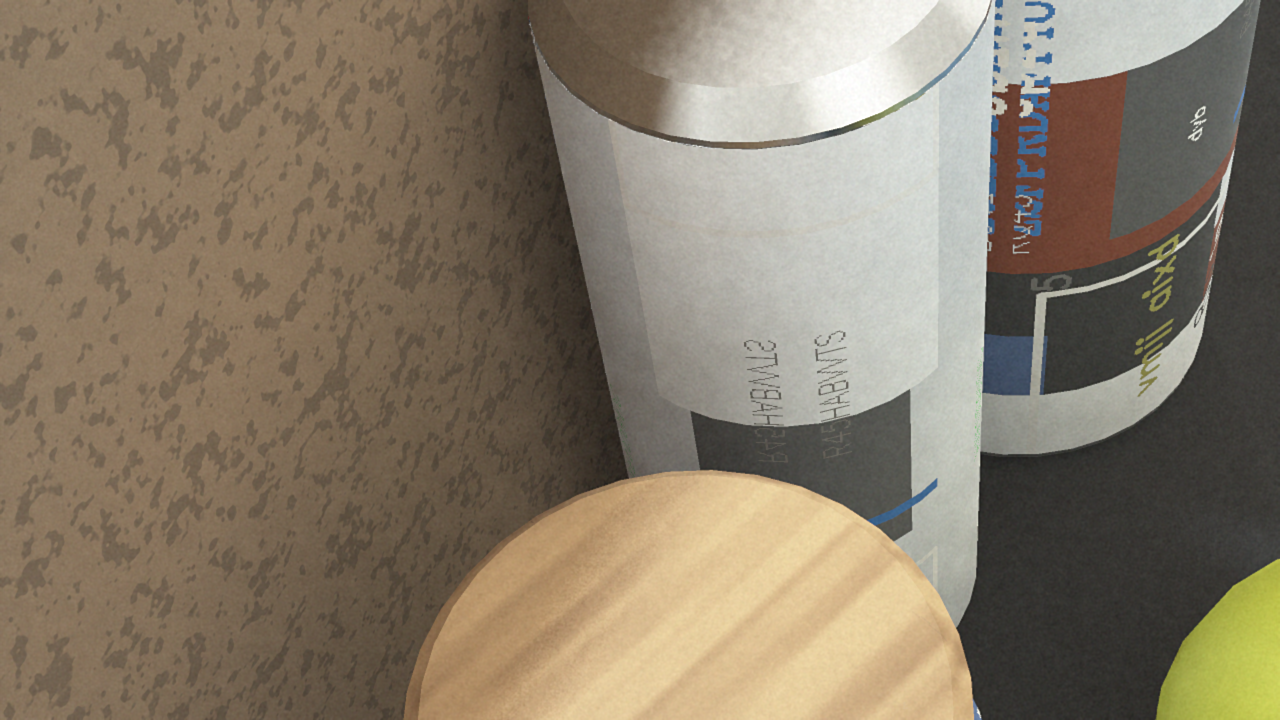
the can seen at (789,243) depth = 9 inches
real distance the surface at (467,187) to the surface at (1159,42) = 4 inches
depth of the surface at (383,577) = 10 inches
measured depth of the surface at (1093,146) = 11 inches
